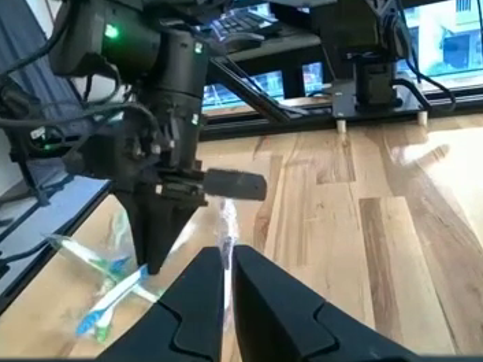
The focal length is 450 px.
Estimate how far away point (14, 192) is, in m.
2.978
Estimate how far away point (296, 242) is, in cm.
40.7
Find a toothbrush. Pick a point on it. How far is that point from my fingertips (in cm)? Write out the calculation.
Where the fingertips would meet: pixel (233, 260), depth ≈ 10.9 cm
Toothbrush: pixel (119, 292), depth ≈ 38.1 cm
Forward = object depth - fingertip depth = 38.1 - 10.9 = 27.2 cm
Right of the fingertips ≈ -7.1 cm
Down from the fingertips ≈ 7.4 cm
Straight-line distance = √(forward² + right² + down²) = √(27.2² + (-7.1)² + 7.4²) = 29.1 cm
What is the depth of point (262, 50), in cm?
99.7
